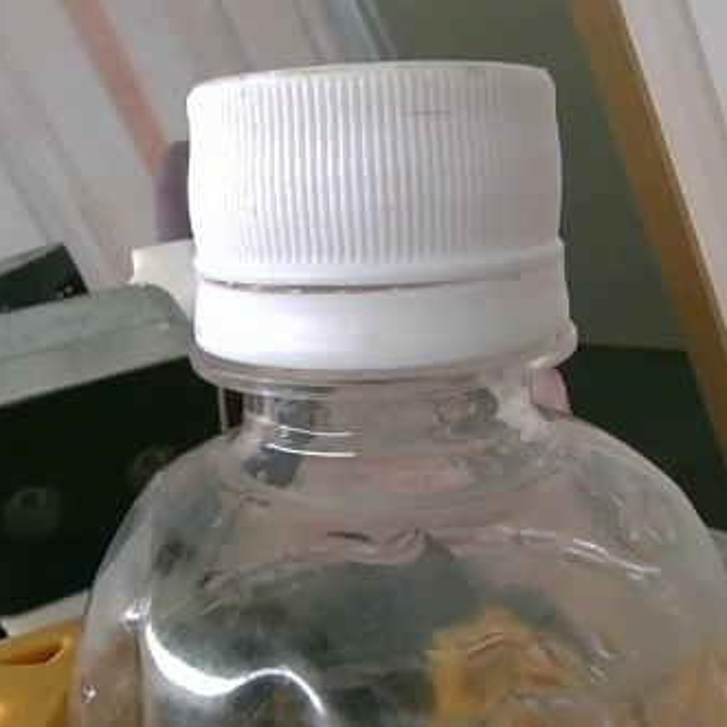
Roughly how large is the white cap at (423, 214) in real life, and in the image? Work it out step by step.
Actual size ≈ 3.1 cm
Edges: (193, 226), (559, 208)
Size in the image = sqrt((559 - 193)^2 + (226 - 208)^2) = 366 px
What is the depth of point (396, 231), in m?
0.065
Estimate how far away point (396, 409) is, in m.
0.071
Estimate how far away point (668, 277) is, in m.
0.829
